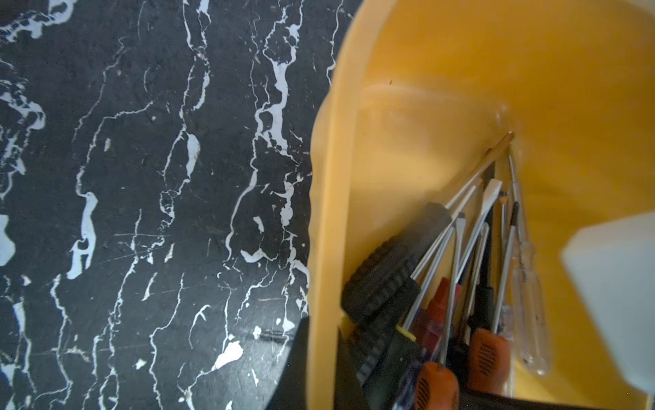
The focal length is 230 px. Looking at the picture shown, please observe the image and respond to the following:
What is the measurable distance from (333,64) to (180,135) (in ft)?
0.39

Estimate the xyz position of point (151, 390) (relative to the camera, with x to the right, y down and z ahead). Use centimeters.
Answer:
(-10.9, 11.4, 14.7)

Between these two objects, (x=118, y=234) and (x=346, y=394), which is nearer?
(x=346, y=394)

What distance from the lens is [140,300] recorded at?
0.15 meters

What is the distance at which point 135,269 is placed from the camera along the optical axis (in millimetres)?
149

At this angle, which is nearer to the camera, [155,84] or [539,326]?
[539,326]

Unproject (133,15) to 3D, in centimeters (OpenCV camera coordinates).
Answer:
(-13.0, -11.9, 15.7)

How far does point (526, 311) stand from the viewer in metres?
0.14

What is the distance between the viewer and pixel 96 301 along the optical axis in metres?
0.15

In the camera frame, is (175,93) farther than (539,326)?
Yes

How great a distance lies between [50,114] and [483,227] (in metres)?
0.29

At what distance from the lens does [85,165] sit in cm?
14.9

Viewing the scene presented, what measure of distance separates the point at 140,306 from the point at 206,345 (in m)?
0.05

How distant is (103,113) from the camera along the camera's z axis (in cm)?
15.2

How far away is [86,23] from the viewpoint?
0.15 metres

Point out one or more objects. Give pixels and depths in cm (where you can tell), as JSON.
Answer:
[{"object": "clear handle", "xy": [531, 302]}, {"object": "worktop", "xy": [142, 178], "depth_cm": 15.2}, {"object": "storage box", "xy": [461, 70]}]

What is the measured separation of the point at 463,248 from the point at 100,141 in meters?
0.24

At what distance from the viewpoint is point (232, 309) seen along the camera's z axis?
0.15m
